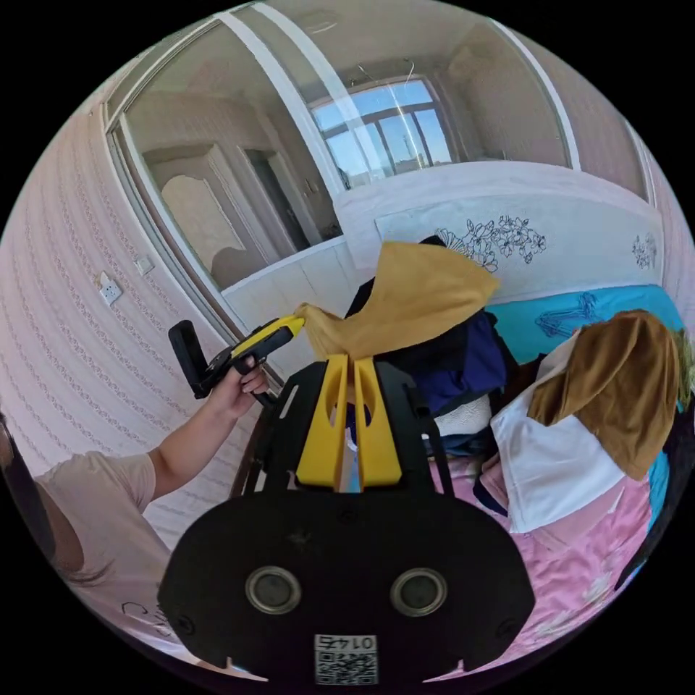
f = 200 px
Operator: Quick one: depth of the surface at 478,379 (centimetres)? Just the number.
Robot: 25.2
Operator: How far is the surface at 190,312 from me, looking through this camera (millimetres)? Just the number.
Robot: 1054
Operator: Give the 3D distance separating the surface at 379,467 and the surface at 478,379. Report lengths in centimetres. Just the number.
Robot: 25.7
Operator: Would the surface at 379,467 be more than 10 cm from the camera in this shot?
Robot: no
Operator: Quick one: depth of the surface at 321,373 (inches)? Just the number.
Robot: 4.0
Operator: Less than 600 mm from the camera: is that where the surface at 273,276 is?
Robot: no
